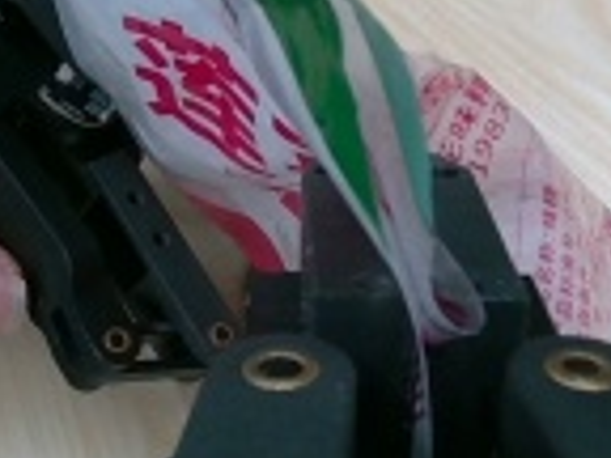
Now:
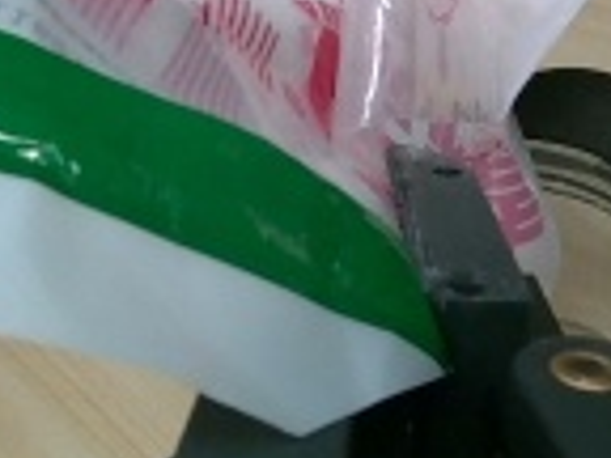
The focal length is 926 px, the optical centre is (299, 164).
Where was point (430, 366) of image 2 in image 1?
moved
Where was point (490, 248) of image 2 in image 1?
on the gripper
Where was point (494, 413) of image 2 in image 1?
on the gripper
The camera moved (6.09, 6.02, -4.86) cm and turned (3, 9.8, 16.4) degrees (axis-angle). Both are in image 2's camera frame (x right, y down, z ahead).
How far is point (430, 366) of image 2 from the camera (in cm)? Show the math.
In image 1: it moved, so can't triangulate
Depth by eye ≈ 7.5 cm
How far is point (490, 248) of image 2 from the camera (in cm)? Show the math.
In image 1: it moves with the camera, so can't triangulate
Depth by eye ≈ 8.5 cm
